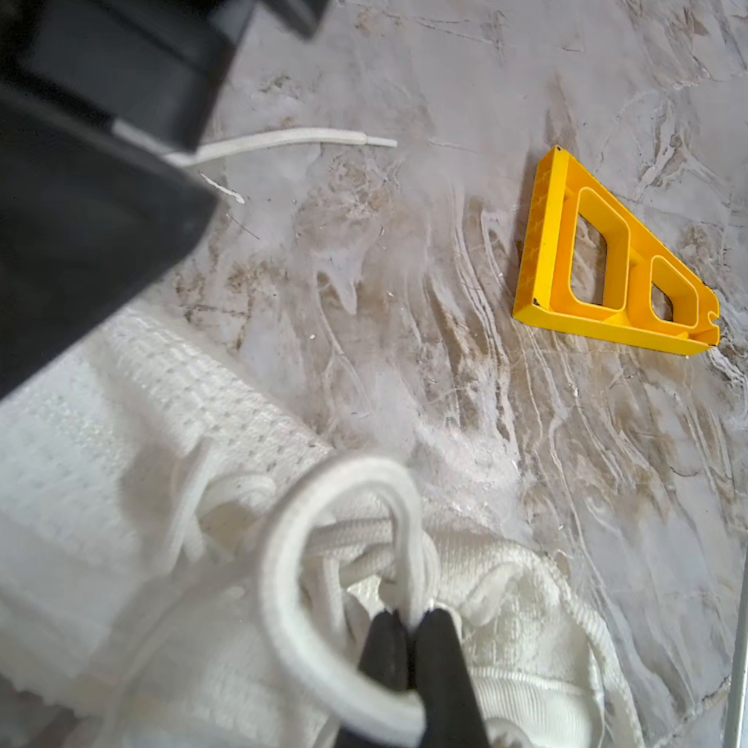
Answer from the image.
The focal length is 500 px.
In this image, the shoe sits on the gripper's left.
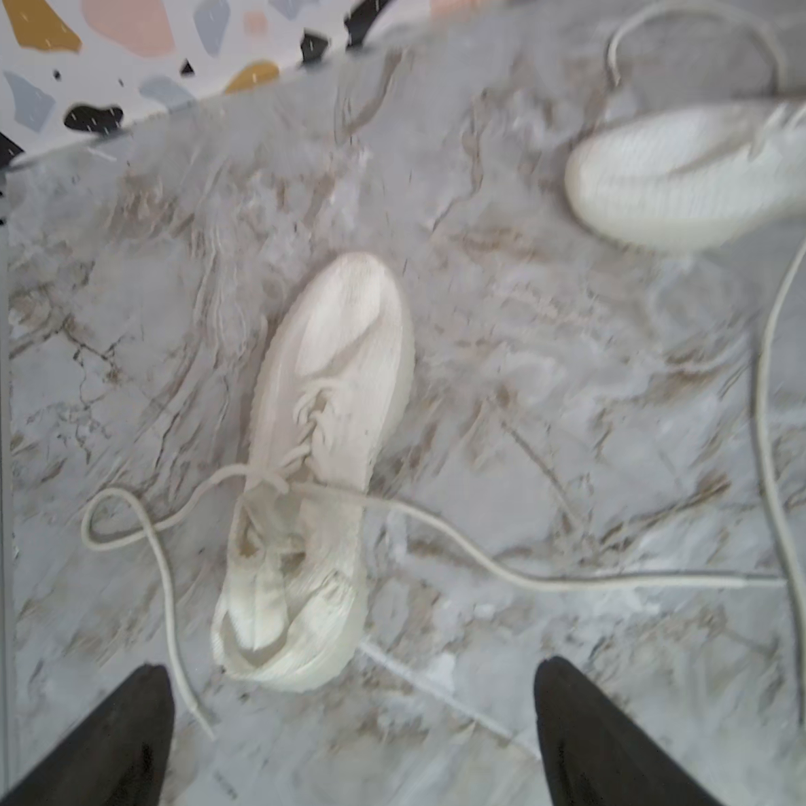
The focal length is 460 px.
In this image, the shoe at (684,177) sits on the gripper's right.
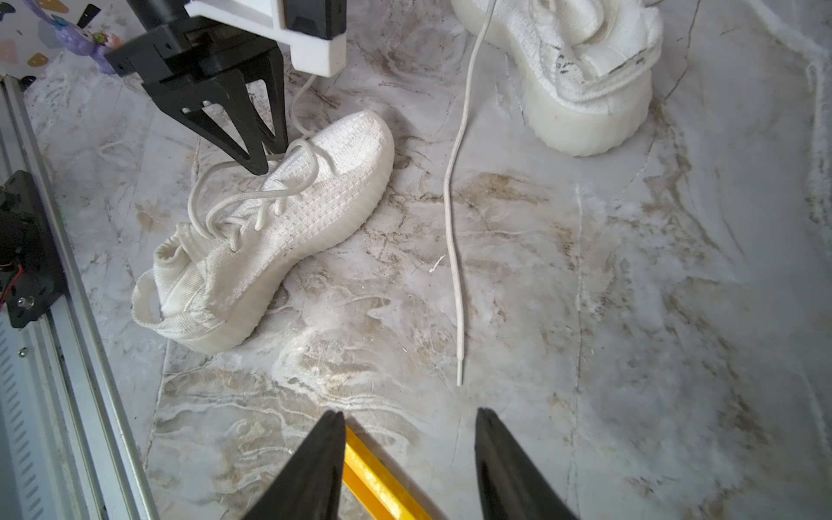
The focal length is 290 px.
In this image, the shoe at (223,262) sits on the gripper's left.
